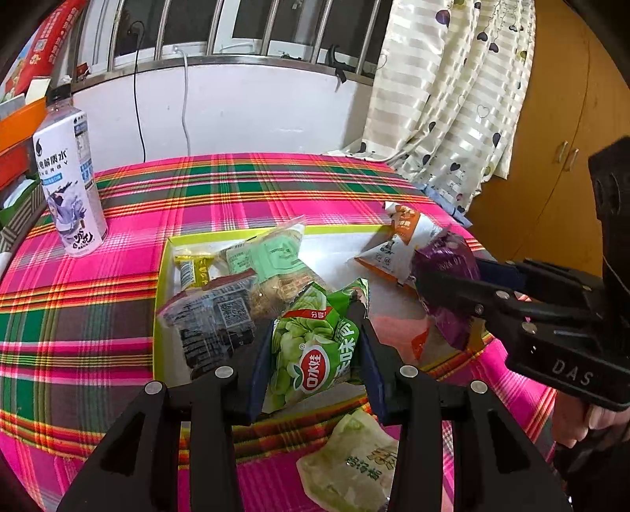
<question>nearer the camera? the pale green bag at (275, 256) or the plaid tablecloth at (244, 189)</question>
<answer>Should be the pale green bag.</answer>
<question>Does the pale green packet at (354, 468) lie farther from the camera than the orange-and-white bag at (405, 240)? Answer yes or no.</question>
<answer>No</answer>
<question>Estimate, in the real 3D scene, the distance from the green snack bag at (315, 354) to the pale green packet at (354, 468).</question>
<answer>Roughly 79 mm.</answer>
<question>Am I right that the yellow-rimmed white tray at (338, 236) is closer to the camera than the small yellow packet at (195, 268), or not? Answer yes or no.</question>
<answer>No</answer>
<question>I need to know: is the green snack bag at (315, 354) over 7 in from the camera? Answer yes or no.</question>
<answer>No</answer>
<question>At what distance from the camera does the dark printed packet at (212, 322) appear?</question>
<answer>The dark printed packet at (212, 322) sits about 107 mm away.</answer>
